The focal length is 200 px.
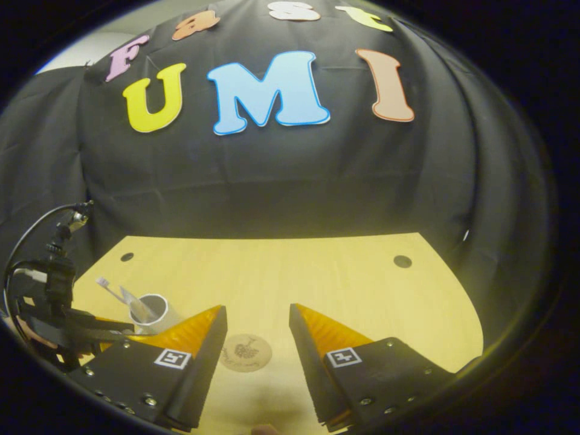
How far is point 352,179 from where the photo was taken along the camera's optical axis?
0.557 meters

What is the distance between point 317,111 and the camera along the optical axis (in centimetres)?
48.1

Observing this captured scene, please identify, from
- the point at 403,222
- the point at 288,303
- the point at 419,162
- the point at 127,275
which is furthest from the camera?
the point at 403,222

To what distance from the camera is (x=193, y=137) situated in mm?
555

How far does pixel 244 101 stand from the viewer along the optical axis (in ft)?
1.607

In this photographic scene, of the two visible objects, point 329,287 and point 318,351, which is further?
point 329,287

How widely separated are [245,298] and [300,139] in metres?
0.495

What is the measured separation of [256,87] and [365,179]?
0.461m

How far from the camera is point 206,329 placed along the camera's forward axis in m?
0.096

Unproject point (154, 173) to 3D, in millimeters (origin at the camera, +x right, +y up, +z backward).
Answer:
(-518, 203, -606)

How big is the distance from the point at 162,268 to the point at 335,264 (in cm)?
47.6

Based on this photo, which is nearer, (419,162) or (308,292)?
(308,292)

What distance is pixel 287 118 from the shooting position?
0.501 meters

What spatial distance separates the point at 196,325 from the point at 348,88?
66.3 centimetres

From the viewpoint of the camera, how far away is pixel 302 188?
0.591 metres

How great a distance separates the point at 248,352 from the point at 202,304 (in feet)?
0.523

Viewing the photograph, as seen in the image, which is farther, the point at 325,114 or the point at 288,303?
the point at 325,114

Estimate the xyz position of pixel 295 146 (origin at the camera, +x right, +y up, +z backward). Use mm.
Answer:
(23, 236, -538)

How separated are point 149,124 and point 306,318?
2.739ft

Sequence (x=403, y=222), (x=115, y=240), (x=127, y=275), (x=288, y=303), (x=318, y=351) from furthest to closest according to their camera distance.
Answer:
(x=115, y=240)
(x=403, y=222)
(x=127, y=275)
(x=288, y=303)
(x=318, y=351)

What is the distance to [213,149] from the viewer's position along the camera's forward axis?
572mm

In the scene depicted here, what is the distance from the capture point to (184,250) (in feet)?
1.783

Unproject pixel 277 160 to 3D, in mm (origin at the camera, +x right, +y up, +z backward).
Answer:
(-35, 196, -565)
